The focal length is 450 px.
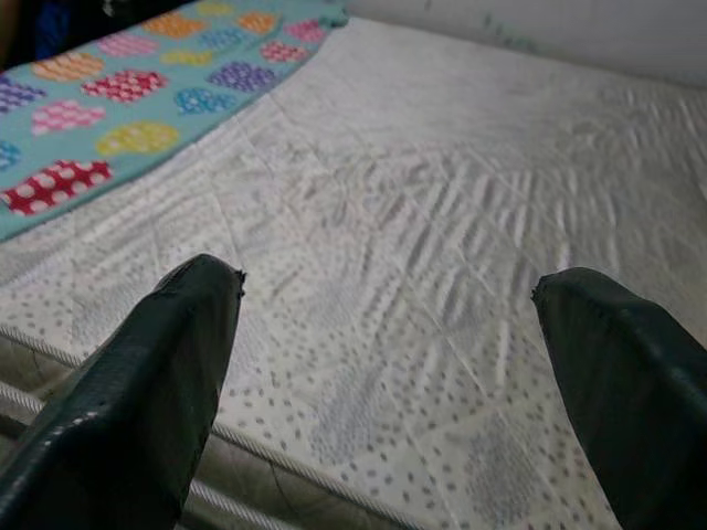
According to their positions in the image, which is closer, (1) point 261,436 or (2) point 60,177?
(1) point 261,436

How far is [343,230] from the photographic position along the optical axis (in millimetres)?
659

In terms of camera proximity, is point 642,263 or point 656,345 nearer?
point 656,345

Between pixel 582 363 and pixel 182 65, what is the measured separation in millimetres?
1152

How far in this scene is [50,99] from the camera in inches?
34.65

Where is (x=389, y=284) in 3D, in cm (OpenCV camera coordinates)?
(4.7, 3.1, 58.7)

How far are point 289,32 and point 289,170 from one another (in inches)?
26.74

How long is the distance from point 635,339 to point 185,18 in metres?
1.46

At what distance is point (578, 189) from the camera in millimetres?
800

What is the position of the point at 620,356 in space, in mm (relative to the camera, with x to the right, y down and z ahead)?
(43, 16, 73)

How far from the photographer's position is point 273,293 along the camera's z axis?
56.1 cm

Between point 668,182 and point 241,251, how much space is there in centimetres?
79.9

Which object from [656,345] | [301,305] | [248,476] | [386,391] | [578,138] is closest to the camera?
[656,345]

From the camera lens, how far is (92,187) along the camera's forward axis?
68.3cm

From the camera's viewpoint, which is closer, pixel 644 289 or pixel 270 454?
pixel 270 454

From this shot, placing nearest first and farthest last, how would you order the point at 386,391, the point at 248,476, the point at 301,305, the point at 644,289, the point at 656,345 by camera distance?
the point at 656,345, the point at 248,476, the point at 386,391, the point at 301,305, the point at 644,289

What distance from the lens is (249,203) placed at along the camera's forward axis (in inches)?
27.21

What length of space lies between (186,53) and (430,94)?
59.6cm

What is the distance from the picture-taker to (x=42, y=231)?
0.61 m

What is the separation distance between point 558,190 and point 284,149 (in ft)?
1.61

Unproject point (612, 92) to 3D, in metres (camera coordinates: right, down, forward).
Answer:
(0.668, -0.433, 1.155)

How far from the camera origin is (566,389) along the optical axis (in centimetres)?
9.3

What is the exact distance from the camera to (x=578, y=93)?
113.1cm
